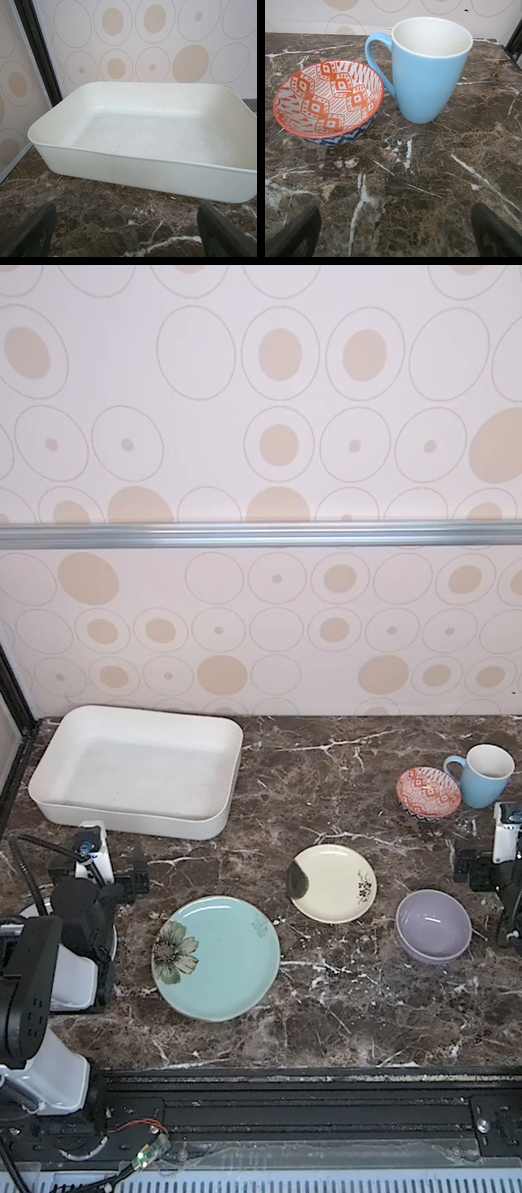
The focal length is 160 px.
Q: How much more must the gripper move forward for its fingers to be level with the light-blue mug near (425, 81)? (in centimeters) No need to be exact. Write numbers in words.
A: ten centimetres
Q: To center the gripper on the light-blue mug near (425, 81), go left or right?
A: right
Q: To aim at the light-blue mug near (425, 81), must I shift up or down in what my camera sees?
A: up
